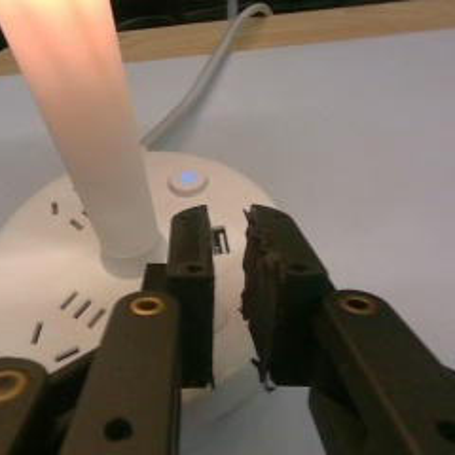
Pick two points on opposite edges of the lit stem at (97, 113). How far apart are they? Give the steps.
True span ≈ 2.3 cm
Edges: (51, 135), (132, 98)
Apparent span = √((132 - 51)² + (135 - 98)²) = 89 px
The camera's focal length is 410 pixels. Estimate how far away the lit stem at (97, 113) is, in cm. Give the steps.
Distance = focal length × true span / apparent span = 410 × 2.3 / 89 = 10.6 cm
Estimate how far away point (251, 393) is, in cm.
14.6
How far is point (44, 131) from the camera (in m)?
0.26
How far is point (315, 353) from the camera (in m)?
0.08
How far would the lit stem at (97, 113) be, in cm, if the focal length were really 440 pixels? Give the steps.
Distance = focal length × true span / apparent span = 440 × 2.3 / 89 = 11.4 cm
